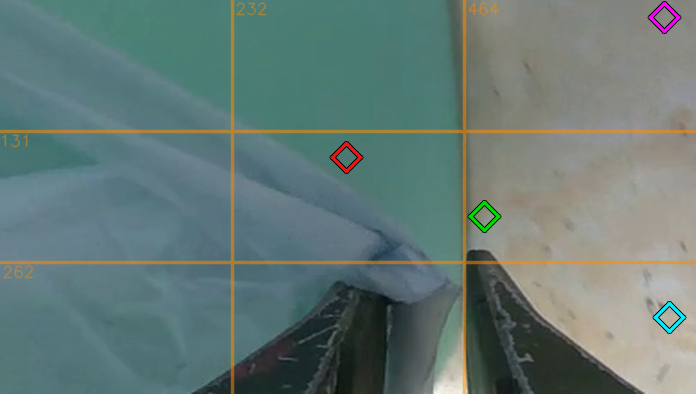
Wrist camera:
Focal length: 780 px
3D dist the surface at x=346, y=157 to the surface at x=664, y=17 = 9.1cm
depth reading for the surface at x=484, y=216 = 20.5cm
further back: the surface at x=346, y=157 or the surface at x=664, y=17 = the surface at x=346, y=157
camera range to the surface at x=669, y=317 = 17.6cm
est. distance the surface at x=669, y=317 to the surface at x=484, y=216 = 5.4cm
